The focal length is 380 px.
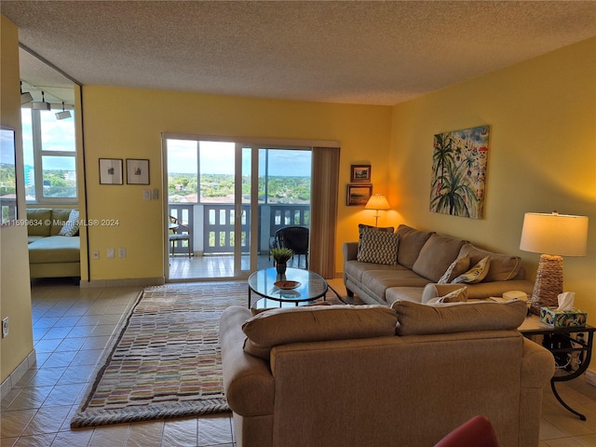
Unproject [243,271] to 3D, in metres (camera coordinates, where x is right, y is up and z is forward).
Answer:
(-0.77, -0.68, 5.42)

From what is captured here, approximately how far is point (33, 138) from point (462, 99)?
20.0 feet

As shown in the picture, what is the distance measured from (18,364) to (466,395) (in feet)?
9.46

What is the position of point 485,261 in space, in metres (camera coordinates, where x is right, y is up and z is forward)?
(1.51, -0.30, 3.09)

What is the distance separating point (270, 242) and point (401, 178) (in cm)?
204

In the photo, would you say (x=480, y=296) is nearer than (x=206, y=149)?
Yes

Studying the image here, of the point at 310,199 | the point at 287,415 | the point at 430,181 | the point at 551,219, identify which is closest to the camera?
the point at 287,415

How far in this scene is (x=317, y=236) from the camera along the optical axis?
5.46 m

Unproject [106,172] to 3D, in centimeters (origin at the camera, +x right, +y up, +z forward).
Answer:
(-236, 63, 474)

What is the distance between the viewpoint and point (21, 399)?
2455 millimetres

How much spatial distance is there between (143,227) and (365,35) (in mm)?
3605

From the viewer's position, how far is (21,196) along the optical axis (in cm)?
270

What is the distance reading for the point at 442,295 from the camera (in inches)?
106

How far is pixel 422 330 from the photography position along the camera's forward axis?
174 centimetres

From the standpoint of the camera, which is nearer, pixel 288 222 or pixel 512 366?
pixel 512 366

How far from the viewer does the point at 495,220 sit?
360cm

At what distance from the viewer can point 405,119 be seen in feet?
16.8

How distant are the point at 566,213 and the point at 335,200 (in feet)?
9.74

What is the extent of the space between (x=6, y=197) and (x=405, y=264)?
3662mm

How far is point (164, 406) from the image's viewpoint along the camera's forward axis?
7.86ft

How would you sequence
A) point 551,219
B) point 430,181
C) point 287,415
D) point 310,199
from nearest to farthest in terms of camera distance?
point 287,415 < point 551,219 < point 430,181 < point 310,199

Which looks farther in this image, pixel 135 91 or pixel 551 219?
pixel 135 91

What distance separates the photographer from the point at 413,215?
16.4 ft
